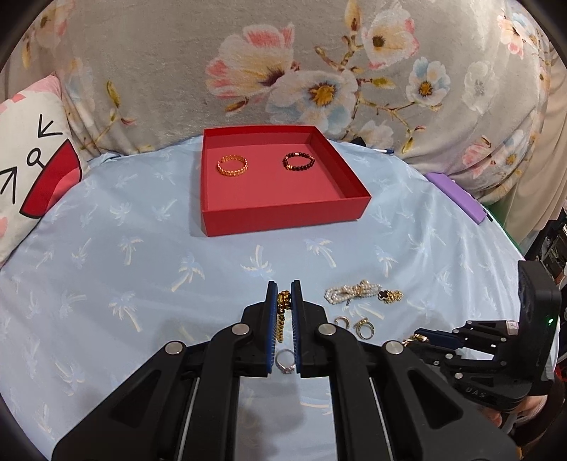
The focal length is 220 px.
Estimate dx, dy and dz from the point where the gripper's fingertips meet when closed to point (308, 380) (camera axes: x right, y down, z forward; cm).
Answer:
(2.3, 10.2, 3.3)

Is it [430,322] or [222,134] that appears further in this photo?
[222,134]

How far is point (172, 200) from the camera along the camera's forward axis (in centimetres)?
31.1

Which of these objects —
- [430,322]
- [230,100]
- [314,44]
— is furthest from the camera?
[230,100]

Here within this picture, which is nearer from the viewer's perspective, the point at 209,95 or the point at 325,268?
the point at 325,268

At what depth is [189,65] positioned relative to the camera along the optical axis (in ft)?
1.02

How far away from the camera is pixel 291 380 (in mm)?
163

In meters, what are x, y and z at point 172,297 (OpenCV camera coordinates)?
(-0.120, 0.072, 0.204)

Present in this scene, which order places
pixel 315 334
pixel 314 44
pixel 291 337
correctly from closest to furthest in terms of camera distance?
pixel 315 334 < pixel 291 337 < pixel 314 44

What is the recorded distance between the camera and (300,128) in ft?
1.45

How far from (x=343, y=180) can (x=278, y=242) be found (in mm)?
178

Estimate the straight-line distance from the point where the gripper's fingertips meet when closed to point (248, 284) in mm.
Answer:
115

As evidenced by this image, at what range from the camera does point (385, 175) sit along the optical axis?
459 millimetres

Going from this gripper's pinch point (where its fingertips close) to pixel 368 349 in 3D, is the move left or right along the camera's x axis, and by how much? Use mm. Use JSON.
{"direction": "right", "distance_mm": 30}

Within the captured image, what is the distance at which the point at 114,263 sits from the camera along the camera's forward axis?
0.705 feet

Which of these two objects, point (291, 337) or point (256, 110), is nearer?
point (291, 337)

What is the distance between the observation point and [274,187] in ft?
1.20

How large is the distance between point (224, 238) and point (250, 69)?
0.35m

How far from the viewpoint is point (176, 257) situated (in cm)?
24.4

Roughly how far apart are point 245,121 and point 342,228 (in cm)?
33.7

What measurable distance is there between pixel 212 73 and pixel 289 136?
0.22 meters

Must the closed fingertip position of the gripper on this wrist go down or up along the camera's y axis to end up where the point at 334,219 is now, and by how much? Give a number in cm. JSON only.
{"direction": "up", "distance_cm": 5.1}

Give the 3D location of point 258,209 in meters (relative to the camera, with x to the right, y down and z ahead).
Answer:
(-0.030, -0.026, 0.263)

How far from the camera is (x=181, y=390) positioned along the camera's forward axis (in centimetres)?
4.7

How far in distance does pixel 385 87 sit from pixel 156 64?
532 mm

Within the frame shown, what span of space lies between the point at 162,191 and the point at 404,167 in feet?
1.92

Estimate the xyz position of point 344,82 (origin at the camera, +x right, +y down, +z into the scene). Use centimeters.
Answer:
(14.3, -34.5, 41.1)
